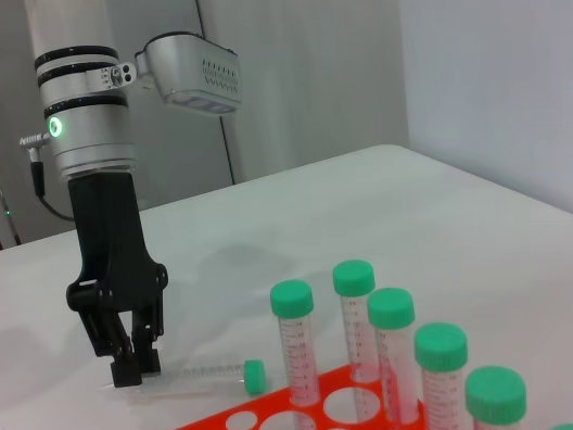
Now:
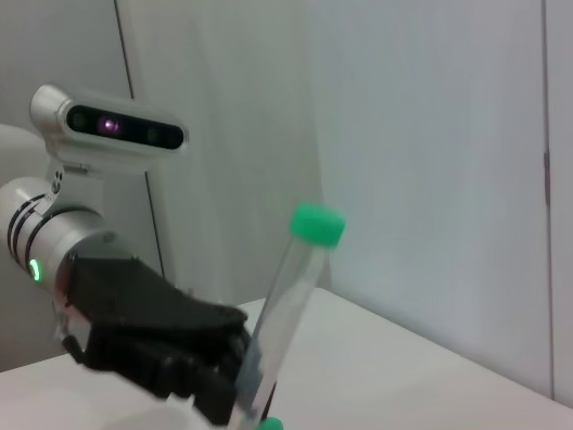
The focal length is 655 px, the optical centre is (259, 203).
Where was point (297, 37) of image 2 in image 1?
out of view
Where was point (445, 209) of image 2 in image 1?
[546, 40]
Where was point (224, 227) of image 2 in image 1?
[286, 92]
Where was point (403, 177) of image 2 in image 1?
[495, 7]
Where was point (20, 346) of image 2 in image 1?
hidden
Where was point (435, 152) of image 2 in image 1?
out of view
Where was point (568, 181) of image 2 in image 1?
out of view
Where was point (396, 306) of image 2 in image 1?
[480, 159]
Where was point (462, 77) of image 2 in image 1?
out of view
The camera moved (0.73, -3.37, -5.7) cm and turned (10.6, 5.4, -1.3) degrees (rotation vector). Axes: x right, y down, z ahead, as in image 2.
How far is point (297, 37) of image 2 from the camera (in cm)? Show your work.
Match in image 1: out of view, so can't triangulate
Estimated depth ≈ 127.1 cm
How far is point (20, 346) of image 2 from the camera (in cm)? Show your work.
Match in image 1: hidden, so can't triangulate
Estimated depth ≈ 209.9 cm
